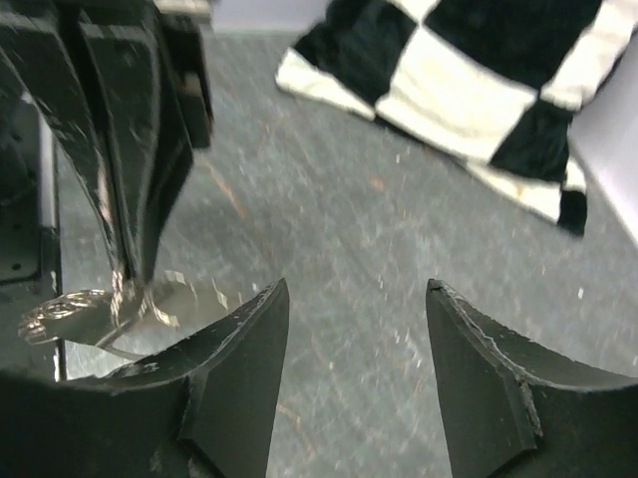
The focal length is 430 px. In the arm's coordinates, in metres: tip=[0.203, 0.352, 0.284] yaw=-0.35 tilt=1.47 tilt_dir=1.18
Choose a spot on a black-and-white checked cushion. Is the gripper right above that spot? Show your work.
Black-and-white checked cushion: pixel (474, 74)
Going straight down, the gripper lands at: (264, 423)
Error right in the image ≈ 0.178 m
Error up in the image ≈ 0.360 m
Image right, in the arm's axes = (cos(yaw), sin(yaw)) = (cos(-0.35), sin(-0.35)) = (0.939, -0.343)
Image up, in the arm's axes = (-sin(yaw), cos(yaw)) = (0.343, 0.939)
Move = error right × image right + error up × image up = 0.178 × (0.939, -0.343) + 0.360 × (0.343, 0.939) = (0.291, 0.277) m
Target = tip + move = (0.203, 0.352) + (0.291, 0.277) = (0.494, 0.629) m
Distance to move = √(0.291² + 0.277²) = 0.402 m
Lined up (within 0.02 m)? 0.402 ≥ 0.02, so no
